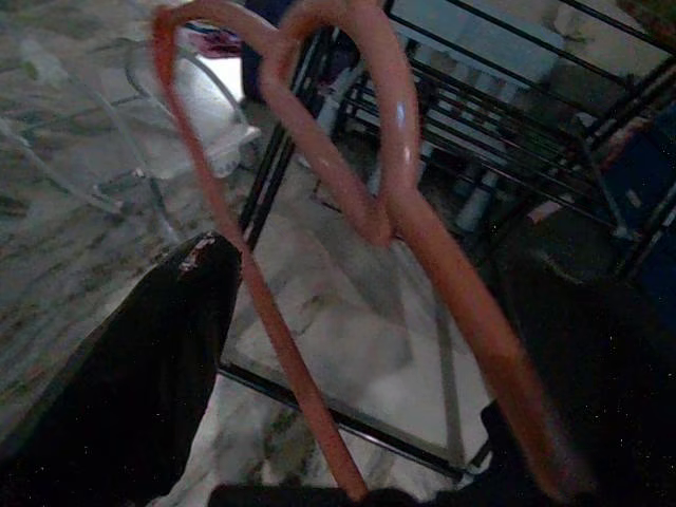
I'd like to know which is nearer the camera: the spot at pixel x=277, y=102 or the spot at pixel x=232, y=168. Answer: the spot at pixel x=277, y=102
So how far is the spot at pixel x=277, y=102 from the spot at pixel x=17, y=329? Answer: around 83.1 centimeters
closer to camera: the spot at pixel x=17, y=329 or the spot at pixel x=600, y=312? Answer: the spot at pixel x=600, y=312
